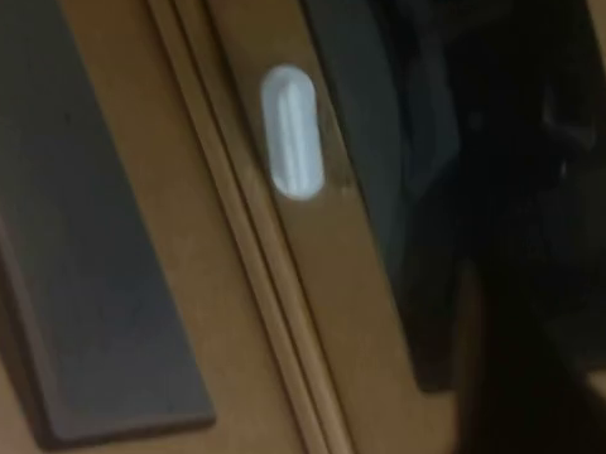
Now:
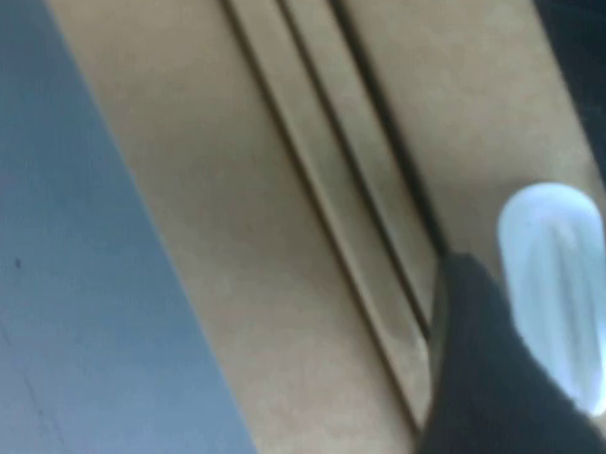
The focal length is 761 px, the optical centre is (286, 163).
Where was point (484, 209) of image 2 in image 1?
[255, 86]
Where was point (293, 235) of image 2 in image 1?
[159, 90]
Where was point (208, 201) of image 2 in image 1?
[118, 67]
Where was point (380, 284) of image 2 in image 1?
[202, 120]
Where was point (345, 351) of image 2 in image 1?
[183, 154]
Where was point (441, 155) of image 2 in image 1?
[234, 54]
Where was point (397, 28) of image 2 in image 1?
out of view
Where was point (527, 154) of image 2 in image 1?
[277, 58]
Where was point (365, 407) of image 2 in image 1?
[193, 185]
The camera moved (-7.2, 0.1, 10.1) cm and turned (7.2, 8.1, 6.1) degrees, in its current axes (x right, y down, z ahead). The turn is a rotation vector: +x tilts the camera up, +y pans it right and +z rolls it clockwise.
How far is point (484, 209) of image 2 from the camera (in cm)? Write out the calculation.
Same point in image 1: (255, 86)
Lens distortion: small
With the camera's turn undone = (255, 86) rotated by (-7.2, -8.1, -6.1) degrees = (143, 191)
Parallax in x = 143 - 484 = -341 px
Pixels from centre = 143 - 286 = -143 px
Depth = (focal length · move right - pixels from centre · move ahead) / parallax = (761 · (-7.2) - (-143) · 10.1) / (-341) = (-5479.2 - (-1444.3)) / (-341) = -4034.9 / (-341) = 11.8 cm
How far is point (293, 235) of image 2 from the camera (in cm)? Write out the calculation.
Same point in image 1: (159, 90)
Lens distortion: small
With the camera's turn undone = (159, 90) rotated by (-7.2, -8.1, -6.1) degrees = (43, 205)
Parallax in x = 43 - 293 = -250 px
Pixels from centre = 43 - 286 = -243 px
Depth = (focal length · move right - pixels from centre · move ahead) / parallax = (761 · (-7.2) - (-243) · 10.1) / (-250) = (-5479.2 - (-2454.3)) / (-250) = -3024.9 / (-250) = 12.1 cm
